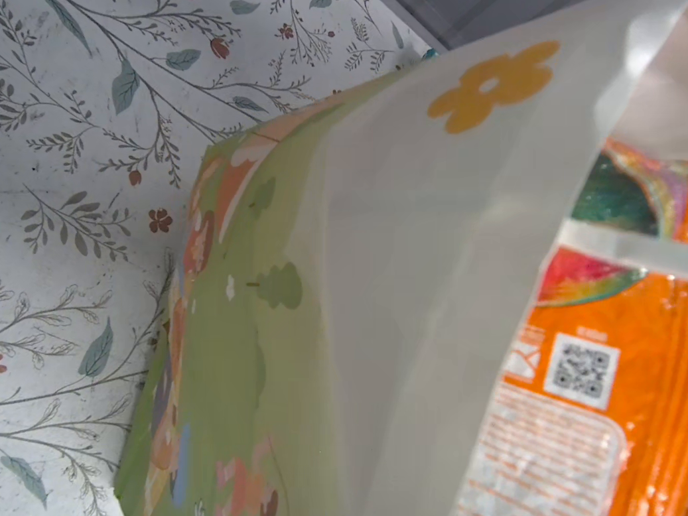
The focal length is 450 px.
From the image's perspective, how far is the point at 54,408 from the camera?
0.846 feet

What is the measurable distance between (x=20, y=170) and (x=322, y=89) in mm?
254

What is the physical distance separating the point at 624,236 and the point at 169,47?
0.35 m

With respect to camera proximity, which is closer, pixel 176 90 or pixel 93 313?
pixel 93 313

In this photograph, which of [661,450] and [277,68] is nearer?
[661,450]

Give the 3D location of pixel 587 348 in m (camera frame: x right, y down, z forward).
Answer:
(0.050, 0.018, 0.089)

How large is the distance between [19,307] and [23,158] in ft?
0.28

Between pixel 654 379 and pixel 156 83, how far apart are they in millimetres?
353

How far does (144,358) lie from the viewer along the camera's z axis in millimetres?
291

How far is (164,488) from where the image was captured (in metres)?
0.19

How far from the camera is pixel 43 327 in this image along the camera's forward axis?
0.868 feet

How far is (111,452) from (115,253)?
11.7cm

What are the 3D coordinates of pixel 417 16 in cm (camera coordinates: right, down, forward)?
(9.2, -27.7, 57.4)

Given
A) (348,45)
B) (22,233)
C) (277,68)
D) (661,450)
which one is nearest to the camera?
(661,450)

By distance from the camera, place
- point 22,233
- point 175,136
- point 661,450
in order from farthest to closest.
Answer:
point 175,136
point 22,233
point 661,450

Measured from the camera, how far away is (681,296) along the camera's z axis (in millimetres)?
86

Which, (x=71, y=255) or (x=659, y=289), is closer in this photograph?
(x=659, y=289)

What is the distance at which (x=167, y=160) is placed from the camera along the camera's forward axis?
0.33 meters

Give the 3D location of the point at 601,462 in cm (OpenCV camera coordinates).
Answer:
(5.2, 3.9, 8.6)

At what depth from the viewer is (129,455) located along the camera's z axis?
25.5 cm

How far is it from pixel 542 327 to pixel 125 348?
269mm

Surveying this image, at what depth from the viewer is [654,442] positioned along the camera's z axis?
8.4cm

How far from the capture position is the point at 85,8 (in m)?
0.32
